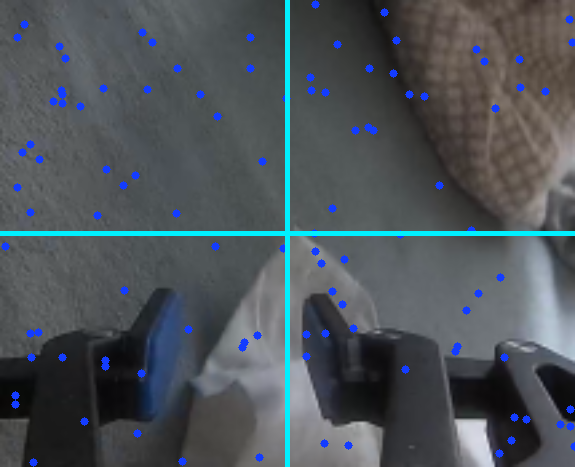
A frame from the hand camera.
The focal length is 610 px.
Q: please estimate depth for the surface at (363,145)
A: The surface at (363,145) appears at a camera distance of 37.1 cm.
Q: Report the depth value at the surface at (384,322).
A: The picture puts the surface at (384,322) at a depth of 32.7 cm.
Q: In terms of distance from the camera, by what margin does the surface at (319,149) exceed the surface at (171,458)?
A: The offset in depth of the surface at (319,149) relative to the surface at (171,458) is 13.7 cm.
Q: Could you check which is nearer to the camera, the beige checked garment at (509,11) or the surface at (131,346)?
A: Of the two, the beige checked garment at (509,11) and the surface at (131,346), the one nearest the camera is the surface at (131,346).
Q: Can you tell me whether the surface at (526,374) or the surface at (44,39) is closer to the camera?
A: Comparing the surface at (526,374) and the surface at (44,39), the smaller distance from the camera belongs to the surface at (526,374).
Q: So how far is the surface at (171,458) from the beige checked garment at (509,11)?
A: In the real scene, the surface at (171,458) and the beige checked garment at (509,11) are separated by 40.7 cm, point to point.
